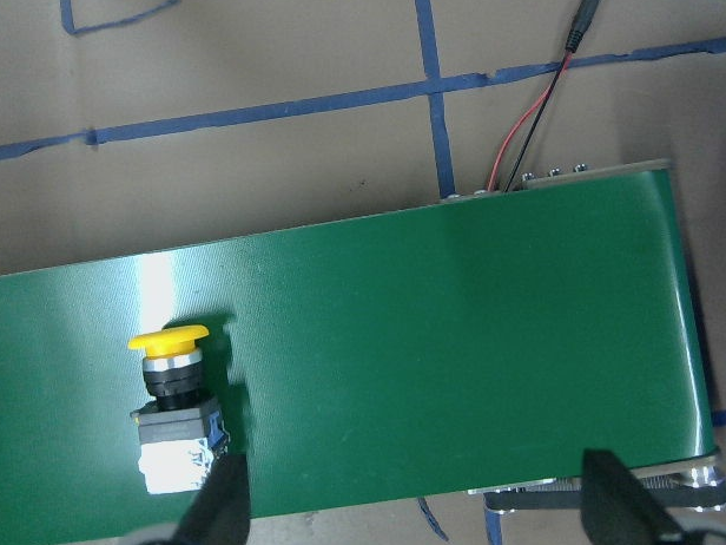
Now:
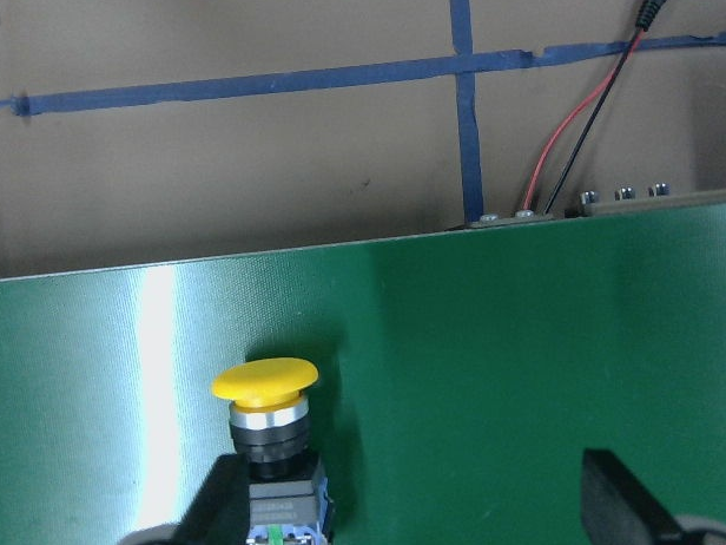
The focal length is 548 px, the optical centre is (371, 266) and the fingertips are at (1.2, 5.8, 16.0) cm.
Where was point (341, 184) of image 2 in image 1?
[342, 184]
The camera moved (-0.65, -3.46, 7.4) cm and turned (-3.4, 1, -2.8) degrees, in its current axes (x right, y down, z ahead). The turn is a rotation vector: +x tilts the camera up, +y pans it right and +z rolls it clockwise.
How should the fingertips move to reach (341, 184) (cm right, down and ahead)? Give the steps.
Match in image 1: (342, 184)
Lens distortion: small
With the camera's turn undone = (342, 184) rotated by (3.4, -1, 2.8) degrees = (337, 149)
Parallax in y = 149 - 184 = -35 px
Pixels from centre = 149 - 266 = -117 px
Depth = (focal length * move down - pixels from centre * move ahead) / parallax = (548 * (-3.46) - (-117) * 7.4) / (-35) = (-1896.08 - (-865.8)) / (-35) = -1030.28 / (-35) = 29.4 cm
Right of the camera = (x - centre x) * depth / focal length = (341 - 371) * 29.4 / 548 = -1.6 cm
Down from the camera = (y - centre y) * depth / focal length = (184 - 266) * 29.4 / 548 = -4.4 cm
From the fingertips = (right, down, depth) - fingertips = (-1.6, -4.4, 29.4) - (1.2, 5.8, 16.0) = (-2.8, -10.2, 13.4) cm
Would closing now pinch that exact spot? no
